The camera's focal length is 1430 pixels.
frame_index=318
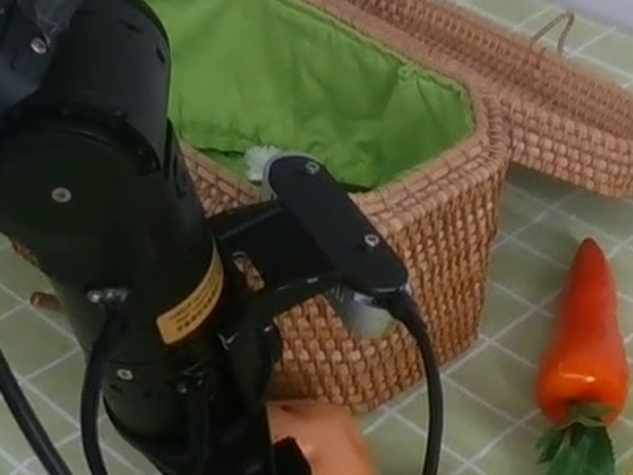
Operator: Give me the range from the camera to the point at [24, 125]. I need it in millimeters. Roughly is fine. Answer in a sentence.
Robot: The camera is separated from the point at [24, 125] by 402 mm.
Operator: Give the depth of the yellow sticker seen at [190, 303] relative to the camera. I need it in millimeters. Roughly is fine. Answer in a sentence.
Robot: From the lens, the yellow sticker seen at [190, 303] is about 468 mm away.
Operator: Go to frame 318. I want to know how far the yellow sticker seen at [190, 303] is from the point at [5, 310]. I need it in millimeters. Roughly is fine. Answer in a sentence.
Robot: The real-world distance between the yellow sticker seen at [190, 303] and the point at [5, 310] is approximately 316 mm.
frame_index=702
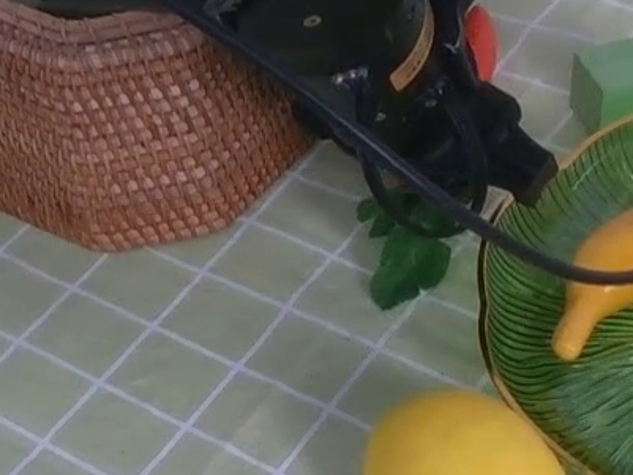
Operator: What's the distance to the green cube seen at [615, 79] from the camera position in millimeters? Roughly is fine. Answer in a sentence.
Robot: The range from the camera to the green cube seen at [615, 79] is 702 mm.
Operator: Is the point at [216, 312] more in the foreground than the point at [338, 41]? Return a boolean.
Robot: false
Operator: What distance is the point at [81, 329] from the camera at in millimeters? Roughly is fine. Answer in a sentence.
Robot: Measured from the camera, the point at [81, 329] is 651 mm away.
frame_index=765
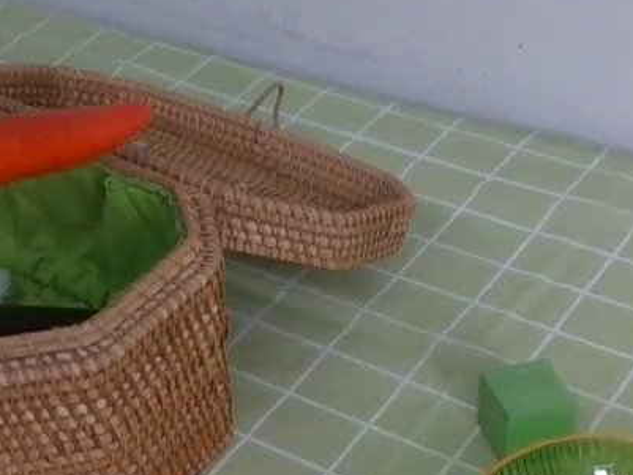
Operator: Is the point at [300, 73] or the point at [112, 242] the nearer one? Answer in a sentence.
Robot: In the depth comparison of the point at [300, 73] and the point at [112, 242], the closer one is the point at [112, 242].
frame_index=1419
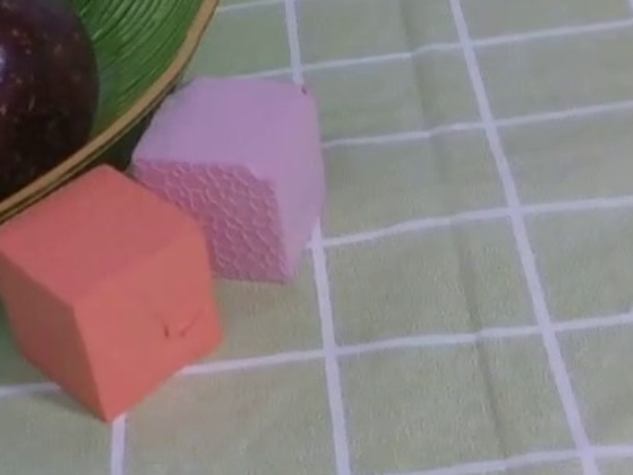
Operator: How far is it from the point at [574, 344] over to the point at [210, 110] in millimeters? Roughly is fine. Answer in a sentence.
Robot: Measured point to point, the point at [574, 344] and the point at [210, 110] are 97 mm apart.
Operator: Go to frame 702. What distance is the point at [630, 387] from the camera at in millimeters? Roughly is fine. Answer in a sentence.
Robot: The camera sees the point at [630, 387] at a depth of 607 mm.
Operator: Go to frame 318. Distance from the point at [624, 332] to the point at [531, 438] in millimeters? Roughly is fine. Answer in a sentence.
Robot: Measured in 3D, the distance from the point at [531, 438] to the point at [624, 332] is 99 mm.
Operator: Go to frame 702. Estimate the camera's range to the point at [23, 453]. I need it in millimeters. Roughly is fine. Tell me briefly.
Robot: The point at [23, 453] is at a depth of 600 mm.
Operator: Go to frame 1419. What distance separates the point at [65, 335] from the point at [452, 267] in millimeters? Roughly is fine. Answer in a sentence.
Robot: The real-world distance between the point at [65, 335] and the point at [452, 267] is approximately 93 mm.
